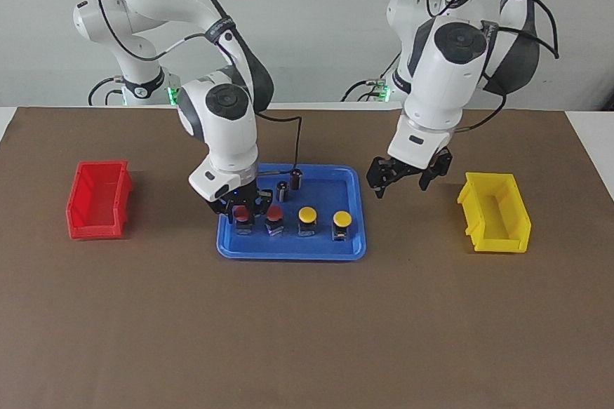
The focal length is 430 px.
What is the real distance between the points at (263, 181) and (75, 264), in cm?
47.1
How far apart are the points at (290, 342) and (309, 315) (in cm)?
7.1
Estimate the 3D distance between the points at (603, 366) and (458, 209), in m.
0.412
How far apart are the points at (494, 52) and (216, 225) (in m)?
0.658
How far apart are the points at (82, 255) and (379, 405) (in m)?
0.694
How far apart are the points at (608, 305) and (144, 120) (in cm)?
120.4
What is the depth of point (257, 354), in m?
0.846
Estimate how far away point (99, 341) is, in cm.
85.4
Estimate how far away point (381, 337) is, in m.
0.869
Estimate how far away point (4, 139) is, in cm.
115.3
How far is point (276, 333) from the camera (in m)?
0.870
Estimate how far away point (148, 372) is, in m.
0.824
